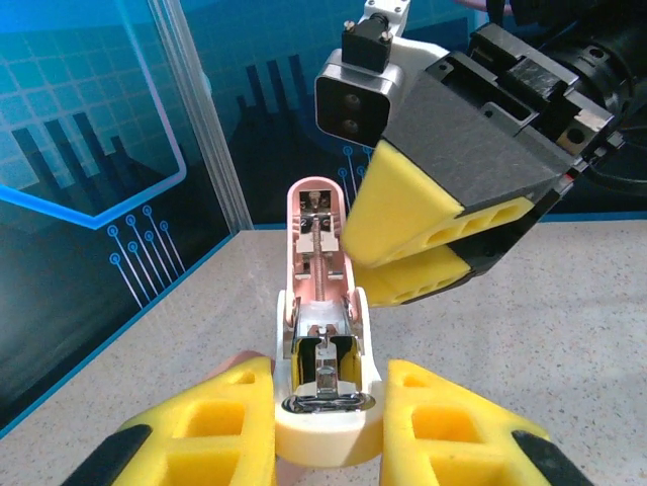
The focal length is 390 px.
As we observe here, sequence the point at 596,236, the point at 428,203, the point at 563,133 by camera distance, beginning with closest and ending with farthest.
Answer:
the point at 428,203 → the point at 563,133 → the point at 596,236

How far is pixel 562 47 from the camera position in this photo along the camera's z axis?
16.1 cm

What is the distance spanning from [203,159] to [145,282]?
0.887 ft

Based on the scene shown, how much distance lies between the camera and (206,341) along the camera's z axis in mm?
508

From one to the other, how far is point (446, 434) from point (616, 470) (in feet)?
0.982

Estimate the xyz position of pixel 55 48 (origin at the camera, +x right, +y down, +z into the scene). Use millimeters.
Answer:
(-367, -265, 532)

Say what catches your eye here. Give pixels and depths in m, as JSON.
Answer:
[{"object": "stapler", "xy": [322, 333], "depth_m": 0.104}]

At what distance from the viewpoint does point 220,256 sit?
28.81 inches

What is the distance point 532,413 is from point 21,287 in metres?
0.587

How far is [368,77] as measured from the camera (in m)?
0.191

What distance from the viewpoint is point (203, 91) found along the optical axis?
0.731 meters

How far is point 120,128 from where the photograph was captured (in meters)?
0.620

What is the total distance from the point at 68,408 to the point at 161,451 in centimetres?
50.9

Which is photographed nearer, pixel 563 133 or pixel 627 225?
pixel 563 133

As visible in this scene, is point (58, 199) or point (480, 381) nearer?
point (480, 381)

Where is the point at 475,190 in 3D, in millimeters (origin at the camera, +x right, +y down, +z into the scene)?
(46, -15, 118)

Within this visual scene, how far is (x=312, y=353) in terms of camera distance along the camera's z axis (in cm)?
9.6

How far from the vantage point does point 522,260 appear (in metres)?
0.511
